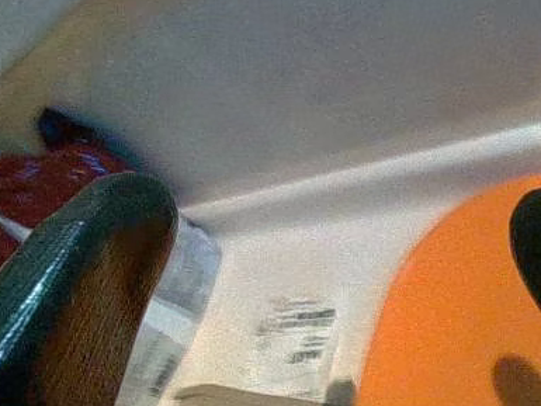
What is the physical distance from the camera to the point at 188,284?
1.392 feet

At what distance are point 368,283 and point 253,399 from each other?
0.094m

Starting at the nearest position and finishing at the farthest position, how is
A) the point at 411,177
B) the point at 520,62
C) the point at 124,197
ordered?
1. the point at 124,197
2. the point at 520,62
3. the point at 411,177

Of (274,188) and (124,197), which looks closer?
(124,197)

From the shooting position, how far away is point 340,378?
0.299 m

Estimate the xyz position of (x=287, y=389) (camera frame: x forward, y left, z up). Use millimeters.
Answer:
(321, -10, -101)

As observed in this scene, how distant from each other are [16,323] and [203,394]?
1.081 ft

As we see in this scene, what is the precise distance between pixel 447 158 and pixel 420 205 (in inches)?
1.55

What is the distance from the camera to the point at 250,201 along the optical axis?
1.328ft

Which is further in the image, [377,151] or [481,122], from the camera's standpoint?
[377,151]

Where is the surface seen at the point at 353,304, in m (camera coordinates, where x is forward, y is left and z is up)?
(0.322, -0.047, -0.056)

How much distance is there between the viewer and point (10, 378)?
0.198 feet

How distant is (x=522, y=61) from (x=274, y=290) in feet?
0.730

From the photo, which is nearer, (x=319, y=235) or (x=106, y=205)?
(x=106, y=205)

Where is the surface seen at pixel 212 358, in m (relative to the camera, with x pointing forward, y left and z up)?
(0.391, 0.038, -0.103)

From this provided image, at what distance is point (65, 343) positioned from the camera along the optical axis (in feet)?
0.223

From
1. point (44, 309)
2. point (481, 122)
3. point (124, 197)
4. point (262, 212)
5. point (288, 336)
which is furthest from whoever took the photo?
point (262, 212)

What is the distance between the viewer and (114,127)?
1.302 ft

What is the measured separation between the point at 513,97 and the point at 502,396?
0.124 m

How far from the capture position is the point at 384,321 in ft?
0.937

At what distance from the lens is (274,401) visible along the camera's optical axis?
323 millimetres

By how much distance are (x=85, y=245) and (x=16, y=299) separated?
11 millimetres

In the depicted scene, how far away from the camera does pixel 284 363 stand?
33.6cm
